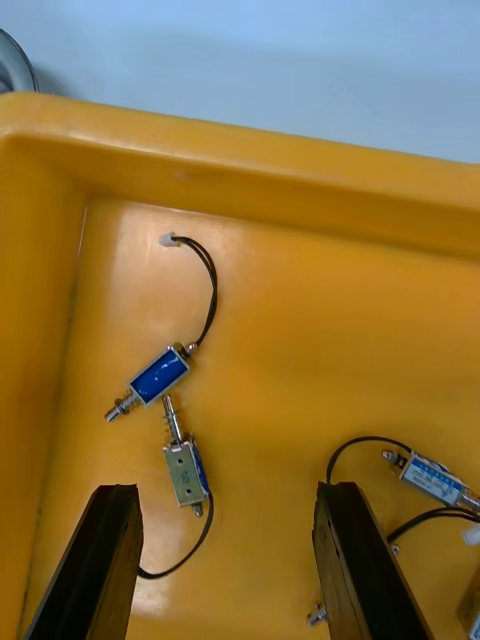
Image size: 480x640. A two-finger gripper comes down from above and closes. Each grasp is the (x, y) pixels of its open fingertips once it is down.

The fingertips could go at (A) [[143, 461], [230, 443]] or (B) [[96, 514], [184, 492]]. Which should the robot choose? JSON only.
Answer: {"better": "A", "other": "finger_hits_object"}

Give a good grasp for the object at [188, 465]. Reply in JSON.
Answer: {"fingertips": [[151, 460], [221, 441]]}

